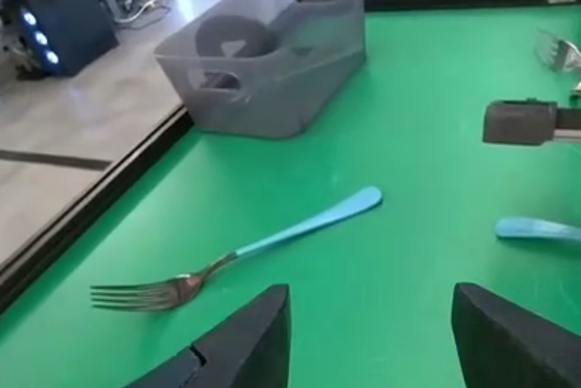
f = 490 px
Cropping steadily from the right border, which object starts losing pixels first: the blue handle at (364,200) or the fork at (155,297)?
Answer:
the blue handle
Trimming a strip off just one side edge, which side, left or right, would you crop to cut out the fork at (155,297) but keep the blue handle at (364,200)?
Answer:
left
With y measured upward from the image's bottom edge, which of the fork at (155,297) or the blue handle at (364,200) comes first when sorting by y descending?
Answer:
the blue handle
